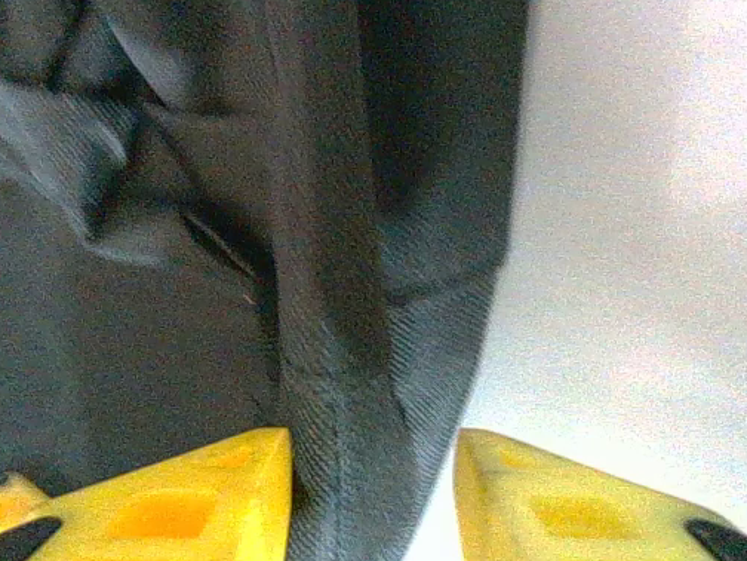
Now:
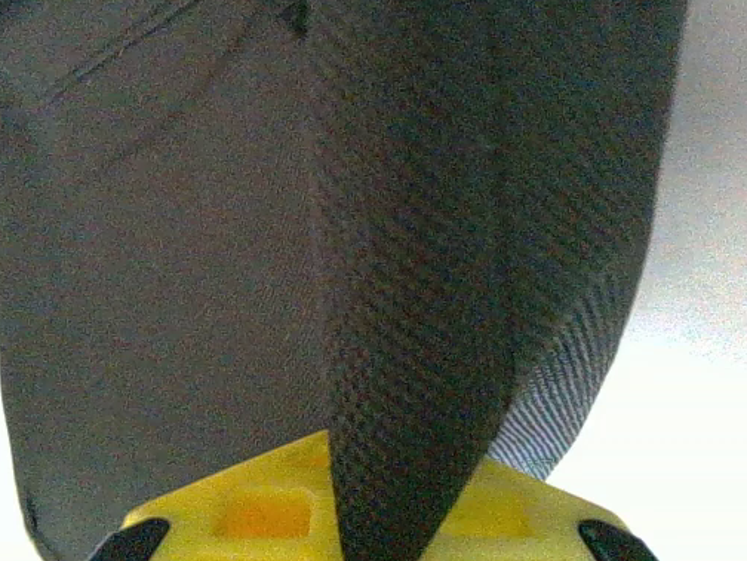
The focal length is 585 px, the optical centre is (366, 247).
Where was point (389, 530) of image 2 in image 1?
on the gripper
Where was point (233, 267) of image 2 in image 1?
hidden
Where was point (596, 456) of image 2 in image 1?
out of view
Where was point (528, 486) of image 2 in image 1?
on the gripper
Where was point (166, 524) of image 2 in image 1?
on the gripper
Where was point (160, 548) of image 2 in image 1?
on the gripper
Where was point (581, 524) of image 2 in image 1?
on the gripper
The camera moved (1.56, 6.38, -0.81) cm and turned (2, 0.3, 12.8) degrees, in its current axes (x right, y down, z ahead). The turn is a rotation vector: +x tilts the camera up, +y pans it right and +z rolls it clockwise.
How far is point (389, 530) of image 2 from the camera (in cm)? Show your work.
Match in image 1: it moves with the camera, so can't triangulate
Estimated depth ~ 6.2 cm
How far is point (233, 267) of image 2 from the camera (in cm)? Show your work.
Match in image 1: hidden, so can't triangulate
Estimated depth ~ 17.1 cm
